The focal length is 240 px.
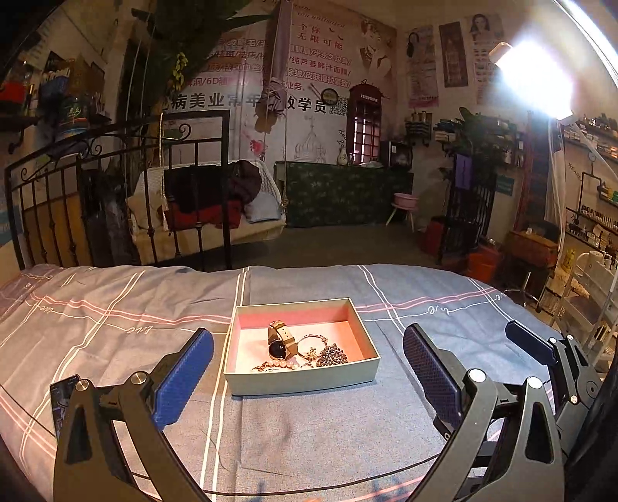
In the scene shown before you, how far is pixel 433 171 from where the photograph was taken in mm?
2765

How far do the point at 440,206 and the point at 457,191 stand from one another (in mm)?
1204

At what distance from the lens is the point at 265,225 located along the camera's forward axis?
5.161 ft

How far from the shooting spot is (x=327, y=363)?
1.076ft

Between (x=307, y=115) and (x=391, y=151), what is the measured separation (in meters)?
1.249

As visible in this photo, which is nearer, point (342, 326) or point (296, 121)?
point (342, 326)

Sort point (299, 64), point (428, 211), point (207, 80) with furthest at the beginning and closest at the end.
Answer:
1. point (428, 211)
2. point (299, 64)
3. point (207, 80)

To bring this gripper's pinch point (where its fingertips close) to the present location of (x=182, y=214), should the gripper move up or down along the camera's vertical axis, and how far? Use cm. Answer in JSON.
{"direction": "up", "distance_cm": 33.0}

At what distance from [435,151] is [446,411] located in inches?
134.61

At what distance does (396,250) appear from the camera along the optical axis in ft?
7.298

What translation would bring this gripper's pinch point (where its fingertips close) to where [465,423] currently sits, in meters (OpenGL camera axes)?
(0.045, -0.012, 0.086)

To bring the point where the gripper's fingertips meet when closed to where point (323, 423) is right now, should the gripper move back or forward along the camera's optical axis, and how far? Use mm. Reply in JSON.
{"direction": "forward", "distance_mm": 102}

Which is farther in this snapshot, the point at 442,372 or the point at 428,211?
the point at 428,211

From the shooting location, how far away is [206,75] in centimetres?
186.8

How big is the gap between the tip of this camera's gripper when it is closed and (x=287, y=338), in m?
0.204

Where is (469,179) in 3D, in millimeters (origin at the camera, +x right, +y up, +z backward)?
(1386, 696, -1618)

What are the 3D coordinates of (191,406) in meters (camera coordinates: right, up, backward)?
(-0.153, -0.190, -0.236)

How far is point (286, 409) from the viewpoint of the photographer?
25.1 centimetres

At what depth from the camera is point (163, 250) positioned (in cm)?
127.9

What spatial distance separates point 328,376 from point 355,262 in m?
1.690

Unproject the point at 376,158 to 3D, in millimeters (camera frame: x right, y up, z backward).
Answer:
(966, 1460, -3099)

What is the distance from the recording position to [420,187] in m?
3.040

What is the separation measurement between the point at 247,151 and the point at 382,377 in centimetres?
272.3

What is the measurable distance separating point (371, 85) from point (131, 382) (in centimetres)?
381.1

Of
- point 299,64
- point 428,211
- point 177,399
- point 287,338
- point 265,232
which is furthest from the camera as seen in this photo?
point 428,211

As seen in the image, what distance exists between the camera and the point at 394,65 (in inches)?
105.07

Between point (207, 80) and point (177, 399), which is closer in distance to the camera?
point (177, 399)
